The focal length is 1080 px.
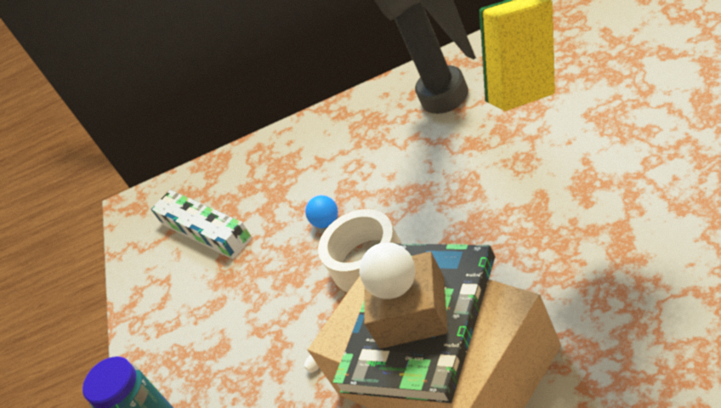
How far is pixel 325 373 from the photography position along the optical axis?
4.020 feet

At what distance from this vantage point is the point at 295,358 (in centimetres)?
132.3

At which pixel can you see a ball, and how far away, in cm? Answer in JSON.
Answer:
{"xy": [387, 270], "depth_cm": 107.0}

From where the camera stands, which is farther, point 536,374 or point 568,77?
point 568,77

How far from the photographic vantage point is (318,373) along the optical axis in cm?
129.4

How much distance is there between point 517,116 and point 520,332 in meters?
0.435

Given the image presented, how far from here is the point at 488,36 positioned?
1100 millimetres

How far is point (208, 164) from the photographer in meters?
1.649

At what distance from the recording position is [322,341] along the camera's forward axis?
119.6cm

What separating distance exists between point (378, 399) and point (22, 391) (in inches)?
66.17

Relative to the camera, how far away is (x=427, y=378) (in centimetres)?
108.4

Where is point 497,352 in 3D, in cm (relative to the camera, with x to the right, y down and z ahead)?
(14.0, 15.1, 109.9)

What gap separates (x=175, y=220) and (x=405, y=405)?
0.527 meters

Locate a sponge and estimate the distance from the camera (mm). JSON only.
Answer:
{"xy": [517, 52], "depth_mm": 1099}

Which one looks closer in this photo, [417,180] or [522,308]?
[522,308]

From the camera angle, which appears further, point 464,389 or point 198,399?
point 198,399

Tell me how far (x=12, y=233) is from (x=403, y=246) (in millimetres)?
2132

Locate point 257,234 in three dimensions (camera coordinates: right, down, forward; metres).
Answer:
(-0.144, 0.042, 1.502)

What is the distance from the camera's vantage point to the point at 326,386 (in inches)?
50.26
